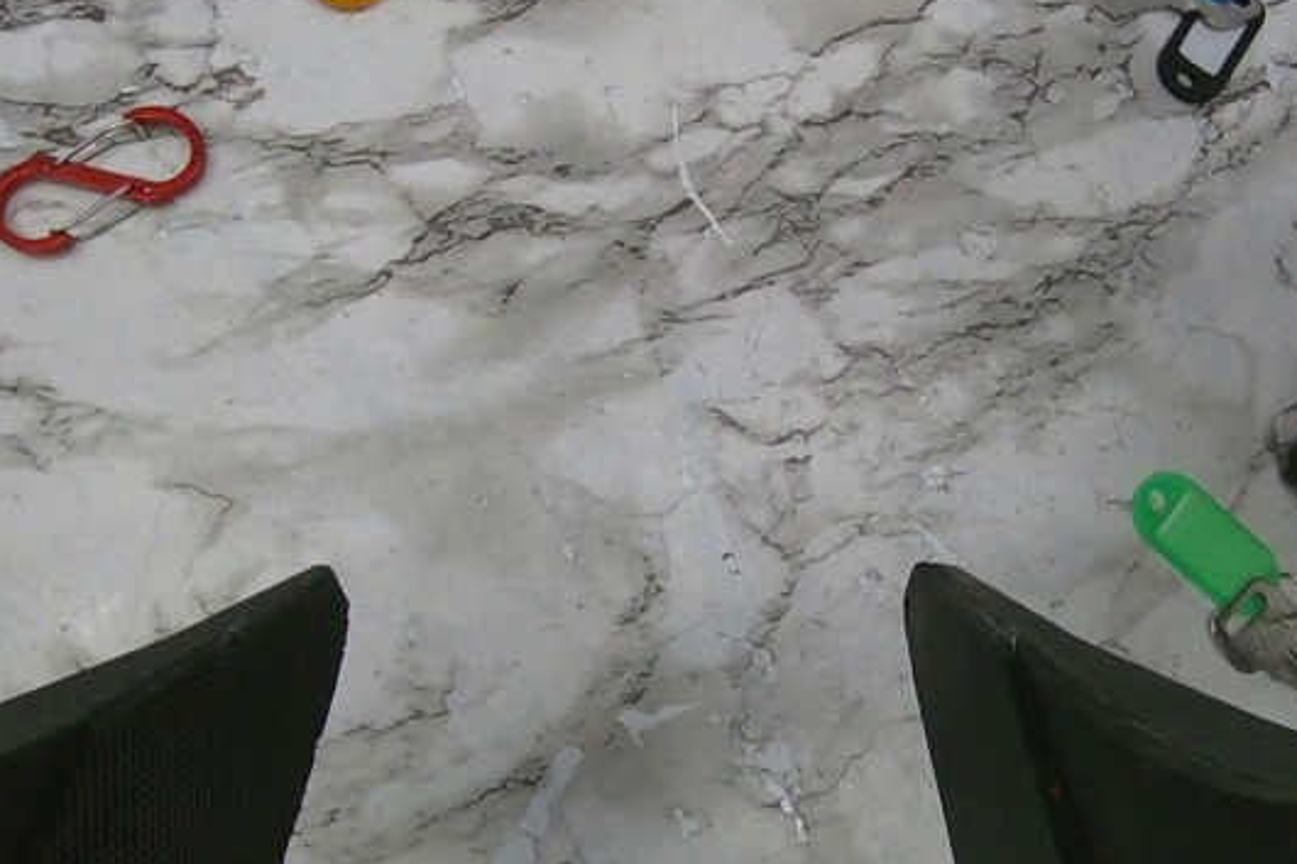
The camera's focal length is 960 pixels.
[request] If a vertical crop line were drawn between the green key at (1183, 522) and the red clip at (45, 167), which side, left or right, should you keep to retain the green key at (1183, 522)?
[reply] right
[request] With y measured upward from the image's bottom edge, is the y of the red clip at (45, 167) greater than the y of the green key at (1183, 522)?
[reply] yes
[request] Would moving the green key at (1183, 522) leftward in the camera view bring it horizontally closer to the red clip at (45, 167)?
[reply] yes
